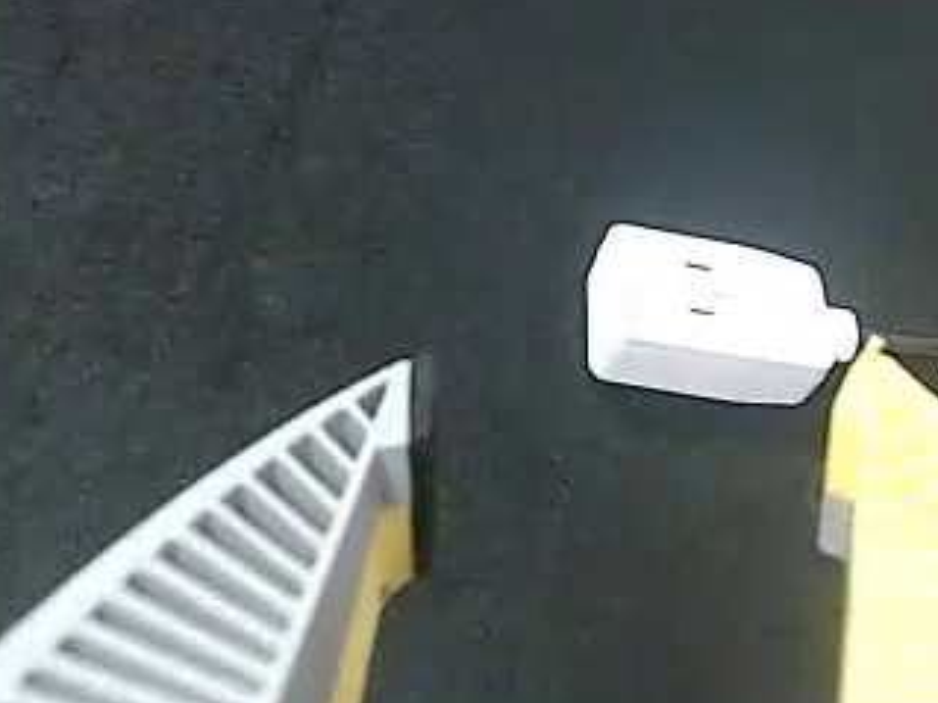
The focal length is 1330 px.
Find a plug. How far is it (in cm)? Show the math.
Location: (698, 319)
Edges: (707, 399), (734, 246)
Size in the image = sqrt((734 - 707)**2 + (399 - 246)**2) = 155 px
Physical size ~ 3.2 cm
Depth = focal length * physical size / size in the image = 1330 * 3.2 / 155 = 27.5 cm
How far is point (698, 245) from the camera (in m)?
0.282
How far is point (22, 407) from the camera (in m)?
0.247
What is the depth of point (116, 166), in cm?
28.7
